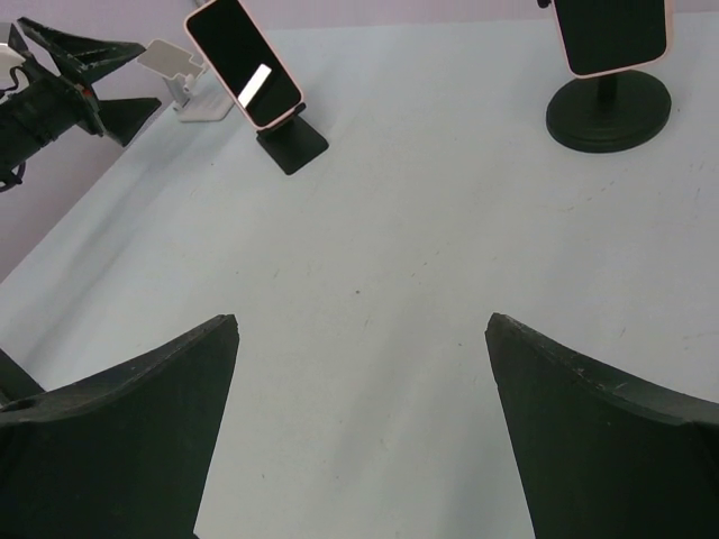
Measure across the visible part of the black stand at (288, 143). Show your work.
Physical size: about 6.7 cm
Opposite edges: (271, 155), (312, 128)
Size in the image = sqrt((312 - 271)^2 + (155 - 128)^2) = 49 px
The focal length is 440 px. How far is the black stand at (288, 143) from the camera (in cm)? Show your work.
Distance from the camera = focal length * physical size / size in the image = 440 * 6.7 / 49 = 60.2 cm
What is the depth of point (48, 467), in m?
0.062
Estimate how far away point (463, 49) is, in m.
0.589
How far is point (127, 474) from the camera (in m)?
0.081
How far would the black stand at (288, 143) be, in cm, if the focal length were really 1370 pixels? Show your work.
Distance from the camera = focal length * physical size / size in the image = 1370 * 6.7 / 49 = 187.3 cm
